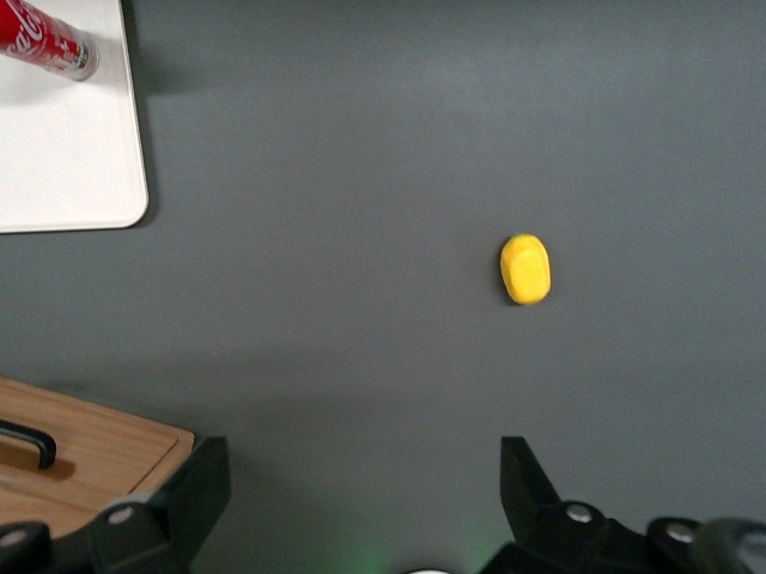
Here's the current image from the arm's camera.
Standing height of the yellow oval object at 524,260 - 4.4 cm
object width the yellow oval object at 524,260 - 5.1 cm
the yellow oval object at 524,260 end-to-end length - 7.7 cm
